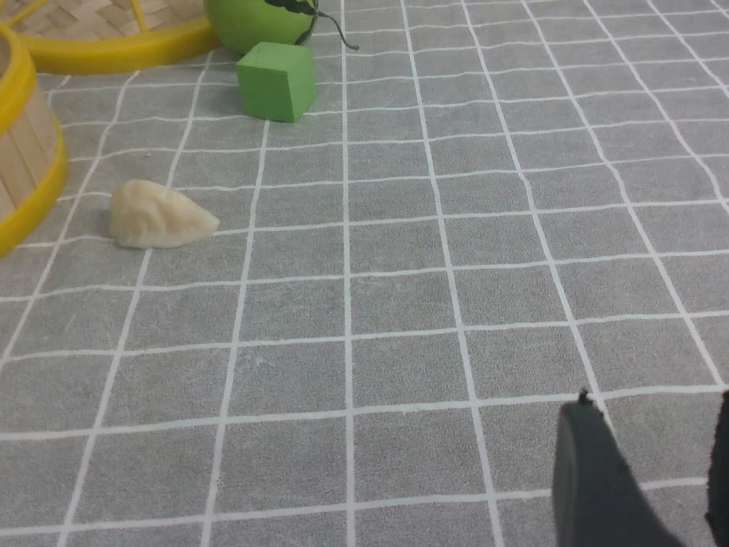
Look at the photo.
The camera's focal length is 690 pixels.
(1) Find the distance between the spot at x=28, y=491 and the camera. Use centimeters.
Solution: The depth is 25.1cm.
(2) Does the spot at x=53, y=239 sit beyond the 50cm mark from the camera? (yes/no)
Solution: no
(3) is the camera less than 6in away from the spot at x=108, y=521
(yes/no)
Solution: no
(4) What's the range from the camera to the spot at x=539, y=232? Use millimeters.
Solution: The depth is 346mm.
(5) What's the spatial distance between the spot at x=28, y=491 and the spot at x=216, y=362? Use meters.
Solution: approx 0.081m
